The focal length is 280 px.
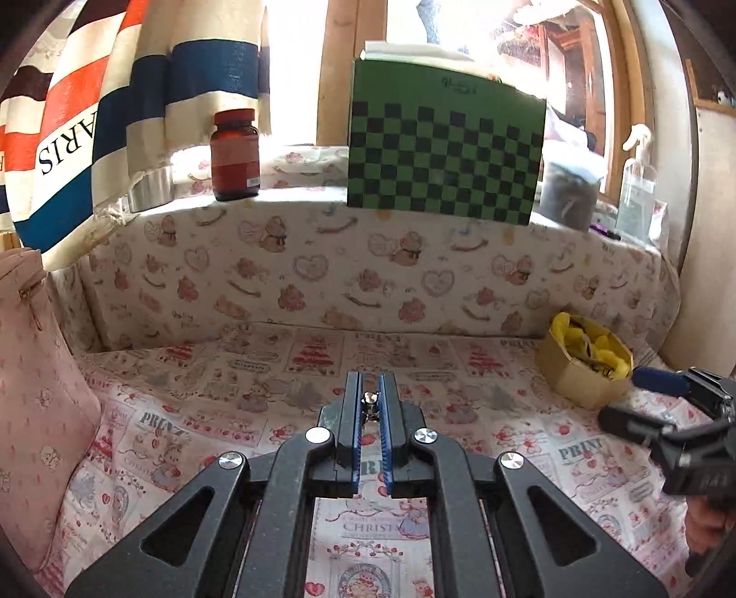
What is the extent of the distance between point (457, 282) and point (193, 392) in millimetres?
282

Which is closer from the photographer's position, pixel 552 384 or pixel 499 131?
pixel 499 131

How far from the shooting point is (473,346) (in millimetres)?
295

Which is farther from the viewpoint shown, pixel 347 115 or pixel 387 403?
pixel 347 115

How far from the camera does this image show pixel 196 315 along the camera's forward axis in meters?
0.300

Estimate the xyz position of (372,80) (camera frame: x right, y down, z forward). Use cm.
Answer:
(0.5, -17.4, 16.5)

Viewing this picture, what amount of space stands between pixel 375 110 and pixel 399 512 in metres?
0.277

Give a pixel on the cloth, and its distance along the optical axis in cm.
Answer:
[229, 414], 19.8 cm

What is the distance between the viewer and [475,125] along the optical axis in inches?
7.17

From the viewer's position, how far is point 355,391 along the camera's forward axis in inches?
4.10

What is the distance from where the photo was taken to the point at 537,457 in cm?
16.6

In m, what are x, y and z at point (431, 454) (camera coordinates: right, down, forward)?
(0.018, 0.042, 0.071)

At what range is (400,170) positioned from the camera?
207mm

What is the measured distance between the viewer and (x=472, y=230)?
0.255 metres

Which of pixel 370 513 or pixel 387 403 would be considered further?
pixel 370 513

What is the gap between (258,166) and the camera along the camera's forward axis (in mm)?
262

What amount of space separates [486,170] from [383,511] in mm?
262

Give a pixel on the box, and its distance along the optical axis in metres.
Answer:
(579, 367), 0.203 metres

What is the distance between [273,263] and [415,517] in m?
0.252
